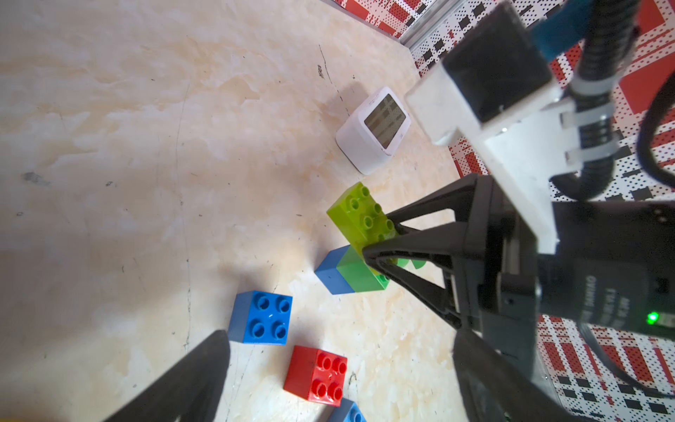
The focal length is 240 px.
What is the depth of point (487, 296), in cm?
11.3
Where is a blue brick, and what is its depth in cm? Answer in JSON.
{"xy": [261, 312], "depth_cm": 16.6}
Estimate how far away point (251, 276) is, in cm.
20.6
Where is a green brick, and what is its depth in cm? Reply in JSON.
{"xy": [357, 273], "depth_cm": 20.6}
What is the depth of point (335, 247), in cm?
27.6
